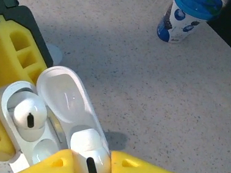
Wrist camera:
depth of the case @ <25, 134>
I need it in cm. around 10.4 cm
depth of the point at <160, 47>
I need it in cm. around 50.8 cm
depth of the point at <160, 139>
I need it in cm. around 38.7 cm
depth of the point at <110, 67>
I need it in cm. around 42.2 cm
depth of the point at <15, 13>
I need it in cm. around 12.2 cm
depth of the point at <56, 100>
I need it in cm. around 11.5 cm
